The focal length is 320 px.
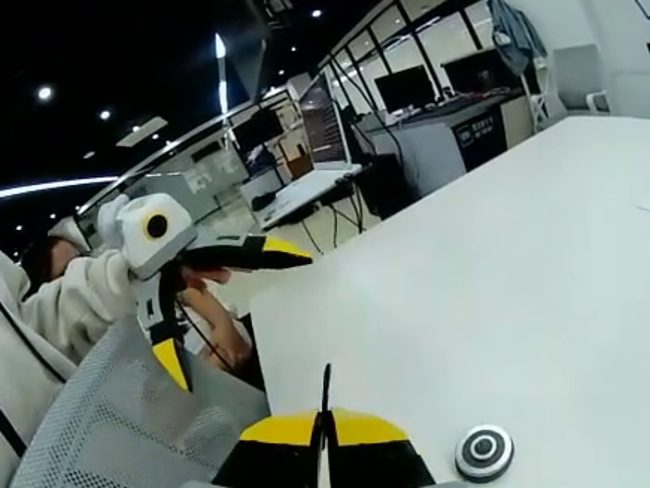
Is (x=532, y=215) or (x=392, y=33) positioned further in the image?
(x=392, y=33)

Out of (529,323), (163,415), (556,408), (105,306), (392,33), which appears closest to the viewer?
(556,408)

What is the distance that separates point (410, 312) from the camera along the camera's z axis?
0.368 m

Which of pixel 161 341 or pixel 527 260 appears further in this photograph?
pixel 527 260

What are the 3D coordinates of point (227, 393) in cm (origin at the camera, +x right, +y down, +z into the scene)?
(-10.9, 16.6, 31.3)

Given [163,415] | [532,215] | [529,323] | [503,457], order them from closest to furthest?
[503,457] → [163,415] → [529,323] → [532,215]

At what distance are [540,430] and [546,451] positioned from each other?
0.065 feet

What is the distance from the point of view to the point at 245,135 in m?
3.702

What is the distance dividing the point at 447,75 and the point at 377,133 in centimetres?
133.3

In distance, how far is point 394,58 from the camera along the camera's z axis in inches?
166.35

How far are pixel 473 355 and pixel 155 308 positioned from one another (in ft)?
0.983

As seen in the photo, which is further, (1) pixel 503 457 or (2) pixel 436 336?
(2) pixel 436 336

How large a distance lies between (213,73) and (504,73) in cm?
400.7

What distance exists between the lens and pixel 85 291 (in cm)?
28.5

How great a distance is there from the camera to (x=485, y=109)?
6.304ft

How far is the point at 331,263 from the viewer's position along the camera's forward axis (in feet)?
1.955

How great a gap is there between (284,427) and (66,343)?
1.149ft

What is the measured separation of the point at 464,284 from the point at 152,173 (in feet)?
18.297

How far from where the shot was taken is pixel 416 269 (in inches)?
17.70

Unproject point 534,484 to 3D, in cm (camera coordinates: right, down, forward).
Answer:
(14.4, 15.8, 12.9)

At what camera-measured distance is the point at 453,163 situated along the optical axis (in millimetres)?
2084

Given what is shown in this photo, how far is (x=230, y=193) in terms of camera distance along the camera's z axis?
503.7 centimetres

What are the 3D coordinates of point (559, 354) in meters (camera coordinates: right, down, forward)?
(0.210, 0.094, 0.210)
